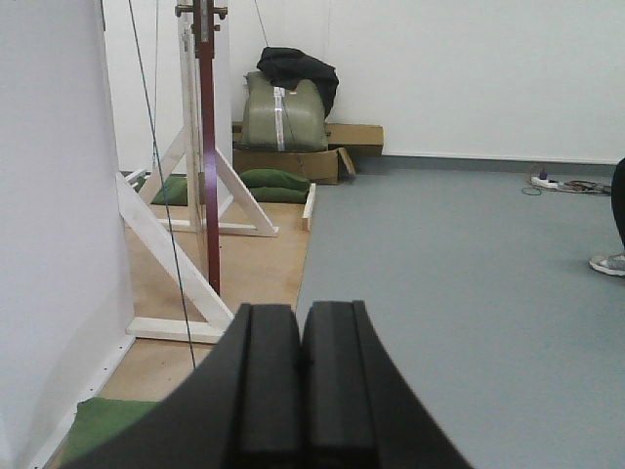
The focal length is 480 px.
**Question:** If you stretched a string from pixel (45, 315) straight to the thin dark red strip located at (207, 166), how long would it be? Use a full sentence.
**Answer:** Pixel (45, 315) and the thin dark red strip located at (207, 166) sit about 0.63 m from each other.

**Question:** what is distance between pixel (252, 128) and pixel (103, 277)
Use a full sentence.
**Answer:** Pixel (252, 128) and pixel (103, 277) are 2.05 m apart.

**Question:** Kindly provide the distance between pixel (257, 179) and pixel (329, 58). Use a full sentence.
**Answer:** Between pixel (257, 179) and pixel (329, 58), the distance is 1.27 m.

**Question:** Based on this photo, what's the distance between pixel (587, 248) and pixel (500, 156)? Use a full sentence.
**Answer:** The straight-line distance between pixel (587, 248) and pixel (500, 156) is 1.48 m.

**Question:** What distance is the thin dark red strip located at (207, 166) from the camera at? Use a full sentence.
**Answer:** From where the picture was taken, the thin dark red strip located at (207, 166) is about 1.54 m away.

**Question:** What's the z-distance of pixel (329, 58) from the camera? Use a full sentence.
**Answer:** Pixel (329, 58) has a depth from the camera of 3.67 m.

